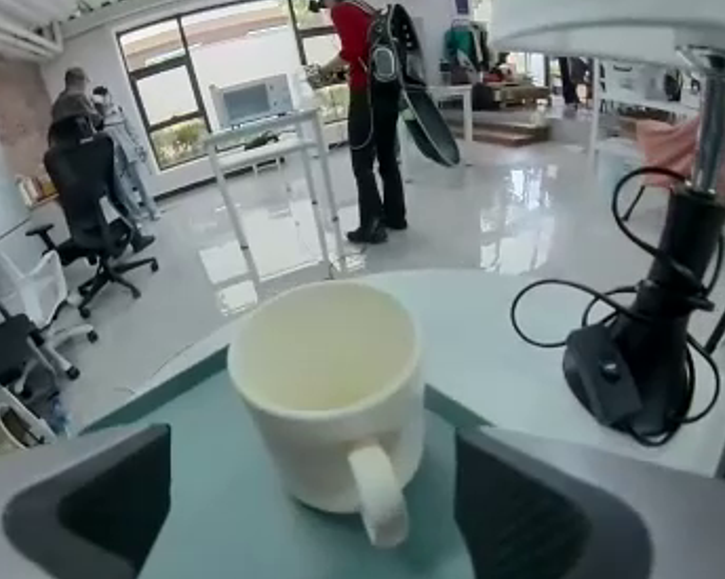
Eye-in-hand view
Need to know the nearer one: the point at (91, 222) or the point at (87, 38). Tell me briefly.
The point at (91, 222).

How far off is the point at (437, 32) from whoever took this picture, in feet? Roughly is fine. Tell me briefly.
That's 14 feet.

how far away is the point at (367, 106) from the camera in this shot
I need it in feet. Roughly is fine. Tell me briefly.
I'd say 5 feet.

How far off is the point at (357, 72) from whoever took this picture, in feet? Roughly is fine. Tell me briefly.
I'd say 5 feet.

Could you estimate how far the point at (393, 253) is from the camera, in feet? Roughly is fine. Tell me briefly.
It's 6 feet away.

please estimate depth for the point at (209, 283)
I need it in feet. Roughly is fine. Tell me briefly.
I'd estimate 6 feet.

